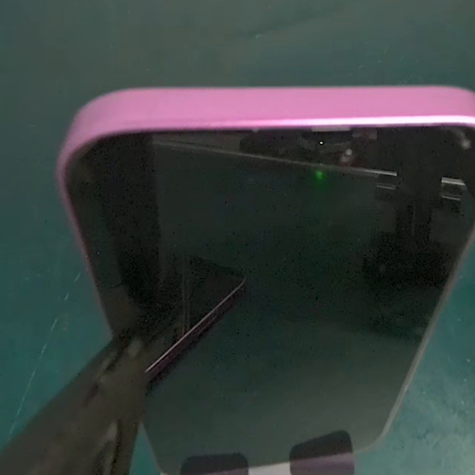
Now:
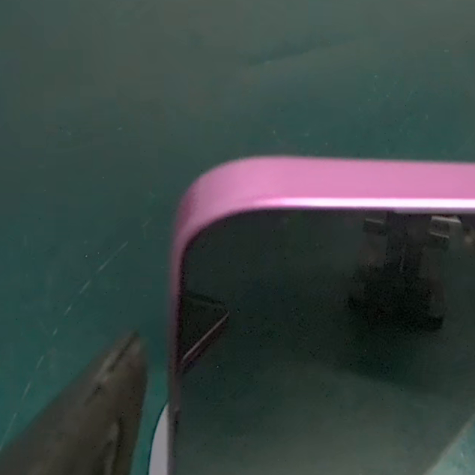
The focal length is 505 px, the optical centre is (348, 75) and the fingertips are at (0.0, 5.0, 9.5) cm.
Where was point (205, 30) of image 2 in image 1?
[196, 11]
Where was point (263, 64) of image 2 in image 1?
[253, 39]
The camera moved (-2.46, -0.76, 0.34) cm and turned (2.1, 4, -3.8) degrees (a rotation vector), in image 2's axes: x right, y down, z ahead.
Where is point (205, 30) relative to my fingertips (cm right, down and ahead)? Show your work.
Match in image 1: (196, 11)
Lens distortion: small
With the camera's turn undone = (196, 11) rotated by (-2.1, -4, 3.8) degrees = (162, 17)
Disparity in x = 162 - 205 = -43 px
Pixels from centre = 162 - 348 = -186 px
Depth = (focal length * move right - pixels from centre * move ahead) / disparity = (505 * (-2.46) - (-186) * 0.34) / (-43) = (-1242.3 - (-63.24)) / (-43) = -1179.06 / (-43) = 27.4 cm
Right of the camera ~ -7.7 cm
Down from the camera ~ -2.3 cm
From the fingertips = (right, down, depth) - fingertips = (-7.7, -2.3, 27.4) - (0.0, 5.0, 9.5) = (-7.7, -7.3, 17.9) cm
If I closed now, would that point be between the fingertips? no
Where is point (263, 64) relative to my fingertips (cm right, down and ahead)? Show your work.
Match in image 1: (253, 39)
Lens distortion: small
With the camera's turn undone = (253, 39) rotated by (-2.1, -4, 3.8) degrees = (218, 50)
Disparity in x = 218 - 263 = -45 px
Pixels from centre = 218 - 348 = -130 px
Depth = (focal length * move right - pixels from centre * move ahead) / disparity = (505 * (-2.46) - (-130) * 0.34) / (-45) = (-1242.3 - (-44.2)) / (-45) = -1198.1 / (-45) = 26.6 cm
Right of the camera = (x - centre x) * depth / focal length = (263 - 348) * 26.6 / 505 = -4.5 cm
Down from the camera = (y - centre y) * depth / focal length = (64 - 75) * 26.6 / 505 = -0.6 cm
From the fingertips = (right, down, depth) - fingertips = (-4.5, -0.6, 26.6) - (0.0, 5.0, 9.5) = (-4.5, -5.6, 17.1) cm
If I closed now, would that point be between the fingertips? no
